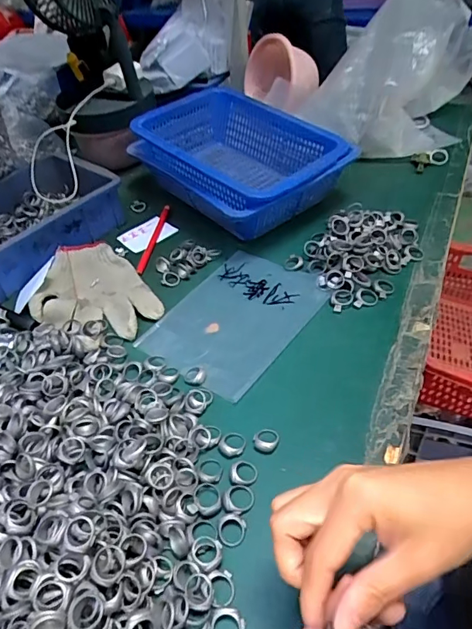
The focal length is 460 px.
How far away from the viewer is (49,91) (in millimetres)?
1001

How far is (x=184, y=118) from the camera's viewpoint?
770 mm

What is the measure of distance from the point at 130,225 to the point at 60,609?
54.6 centimetres

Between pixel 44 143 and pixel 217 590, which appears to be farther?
pixel 44 143

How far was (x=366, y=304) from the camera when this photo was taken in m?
0.52

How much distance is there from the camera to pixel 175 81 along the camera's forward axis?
3.072ft

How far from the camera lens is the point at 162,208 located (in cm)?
73.0

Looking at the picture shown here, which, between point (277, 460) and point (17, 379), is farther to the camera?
point (17, 379)

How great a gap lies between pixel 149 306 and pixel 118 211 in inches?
8.54

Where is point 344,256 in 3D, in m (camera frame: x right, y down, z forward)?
(0.127, -0.069, 0.544)

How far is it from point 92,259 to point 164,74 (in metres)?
0.51

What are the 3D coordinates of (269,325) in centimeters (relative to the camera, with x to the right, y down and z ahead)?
(3.7, 1.2, 52.1)

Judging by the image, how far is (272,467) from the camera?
1.290ft

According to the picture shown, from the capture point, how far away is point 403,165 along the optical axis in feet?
2.39

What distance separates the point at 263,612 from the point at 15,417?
0.27 metres

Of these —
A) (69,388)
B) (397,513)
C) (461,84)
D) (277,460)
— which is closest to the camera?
(397,513)

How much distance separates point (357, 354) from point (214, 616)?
267 millimetres

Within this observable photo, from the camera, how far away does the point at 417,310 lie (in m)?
0.51

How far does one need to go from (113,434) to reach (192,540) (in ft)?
0.40

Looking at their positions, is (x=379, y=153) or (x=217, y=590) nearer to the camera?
(x=217, y=590)

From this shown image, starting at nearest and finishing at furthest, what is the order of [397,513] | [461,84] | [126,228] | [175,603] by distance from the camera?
1. [397,513]
2. [175,603]
3. [126,228]
4. [461,84]

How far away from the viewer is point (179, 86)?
95.5cm

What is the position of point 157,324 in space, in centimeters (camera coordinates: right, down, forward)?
(-9.1, 1.2, 53.4)
